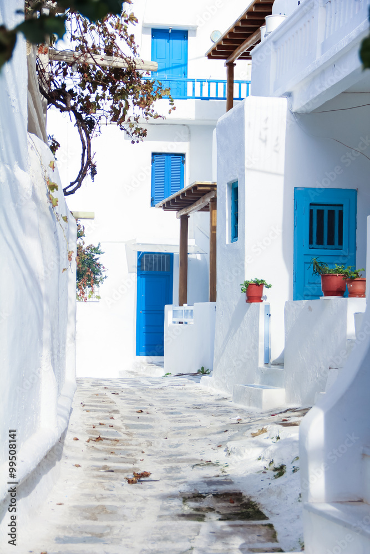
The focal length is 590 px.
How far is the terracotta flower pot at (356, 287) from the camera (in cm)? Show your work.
Opposite edges: (344, 280), (366, 280)
True size ~ 26.3 cm
Size in the image = 366 - 344 = 22 px
Depth = focal length * true size / size in the image = 590 * 26.3 / 22 = 705.3 cm
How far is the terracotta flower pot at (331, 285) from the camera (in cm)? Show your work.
Opposite edges: (321, 285), (346, 285)
True size ~ 31.6 cm
Size in the image = 346 - 321 = 25 px
Depth = focal length * true size / size in the image = 590 * 31.6 / 25 = 745.8 cm
